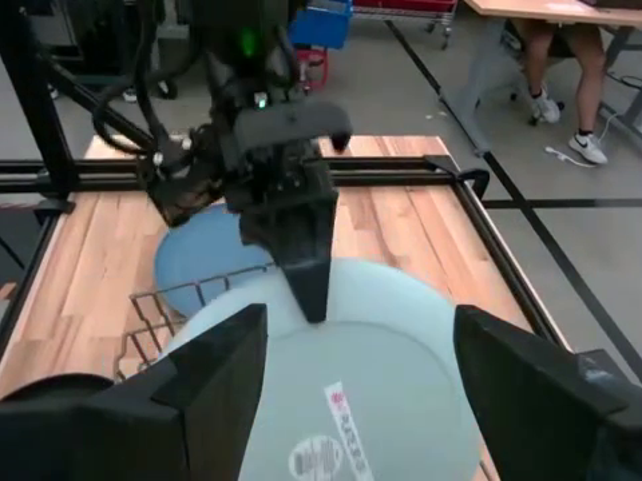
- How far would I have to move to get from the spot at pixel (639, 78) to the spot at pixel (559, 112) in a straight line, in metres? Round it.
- Around 0.89 metres.
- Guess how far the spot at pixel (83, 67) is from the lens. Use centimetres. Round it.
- Around 259 centimetres.
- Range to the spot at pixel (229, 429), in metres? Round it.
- Around 0.08 metres.
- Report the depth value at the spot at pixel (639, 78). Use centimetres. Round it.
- Around 314 centimetres.
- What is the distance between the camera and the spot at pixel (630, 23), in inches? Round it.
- Around 80 inches.
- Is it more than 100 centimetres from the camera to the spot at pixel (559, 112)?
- Yep.
